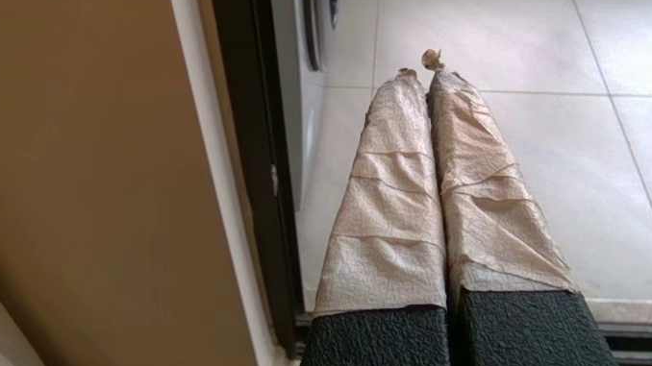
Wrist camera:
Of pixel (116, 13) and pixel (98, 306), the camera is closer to pixel (116, 13).
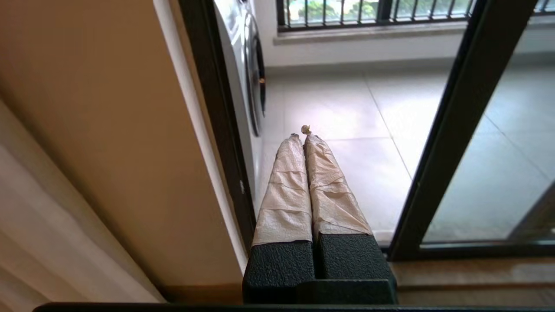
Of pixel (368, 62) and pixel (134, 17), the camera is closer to pixel (134, 17).
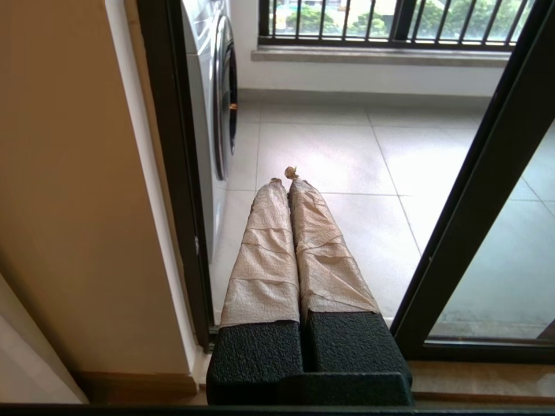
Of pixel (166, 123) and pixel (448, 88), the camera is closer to pixel (166, 123).
